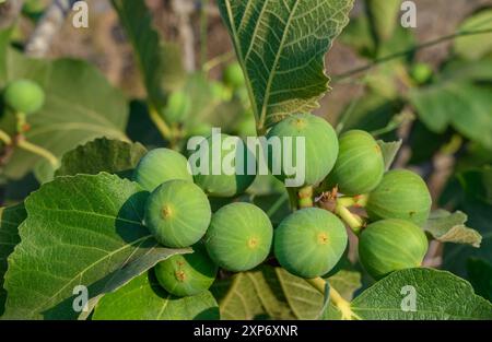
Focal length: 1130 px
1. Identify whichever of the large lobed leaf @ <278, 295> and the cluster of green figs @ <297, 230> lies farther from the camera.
The large lobed leaf
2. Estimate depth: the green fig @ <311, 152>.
About 552 millimeters
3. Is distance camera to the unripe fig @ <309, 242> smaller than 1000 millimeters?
Yep
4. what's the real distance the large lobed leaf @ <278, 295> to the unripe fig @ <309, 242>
About 123 millimeters
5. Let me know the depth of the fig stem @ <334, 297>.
About 576 millimeters
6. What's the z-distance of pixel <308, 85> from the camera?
About 576 millimeters
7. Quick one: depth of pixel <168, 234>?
About 535 millimeters
